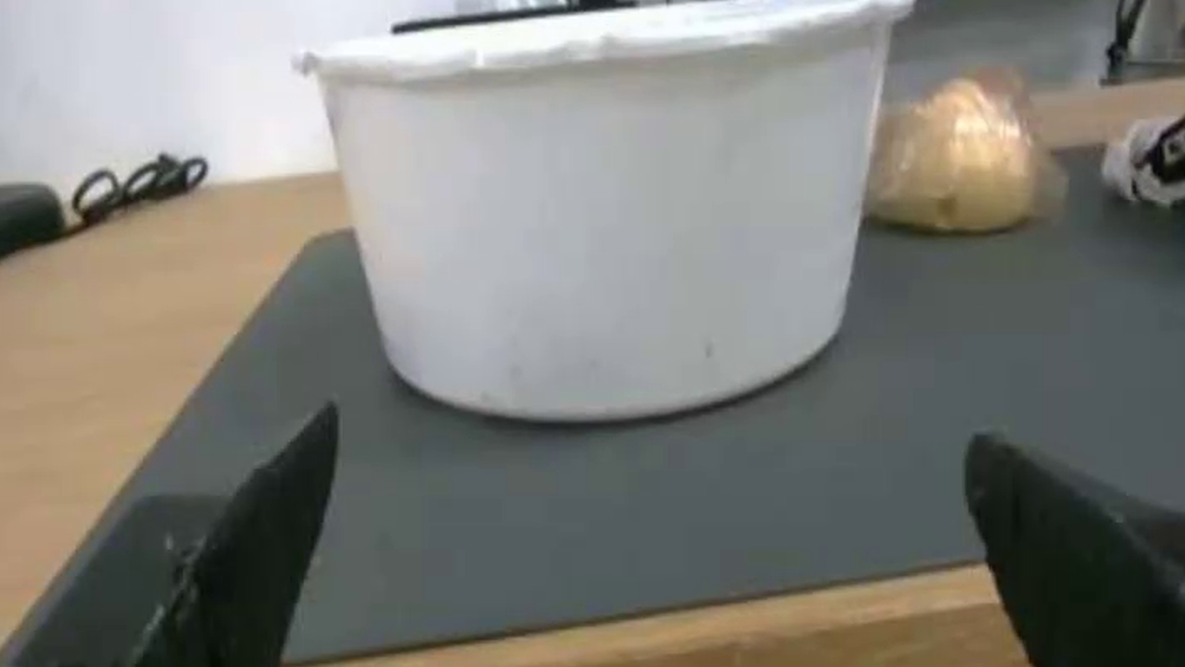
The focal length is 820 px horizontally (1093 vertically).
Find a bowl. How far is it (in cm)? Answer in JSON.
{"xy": [605, 202], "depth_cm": 23.6}
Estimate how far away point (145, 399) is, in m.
0.337
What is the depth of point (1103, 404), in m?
0.261
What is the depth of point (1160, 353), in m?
0.290
